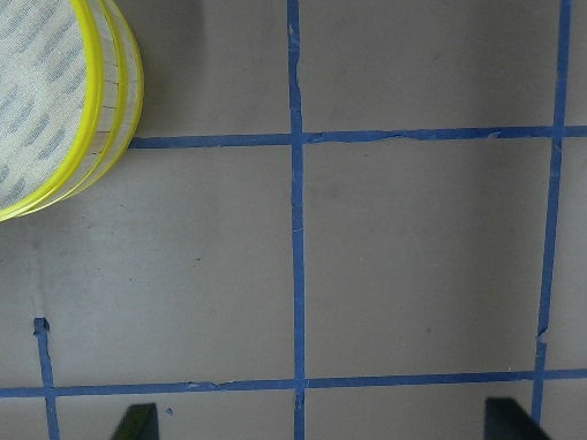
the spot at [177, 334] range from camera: 0.512 meters
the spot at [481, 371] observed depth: 0.532 meters
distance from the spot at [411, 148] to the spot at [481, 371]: 0.232 meters
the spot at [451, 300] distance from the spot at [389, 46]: 0.242 meters
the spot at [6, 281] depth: 0.496 meters
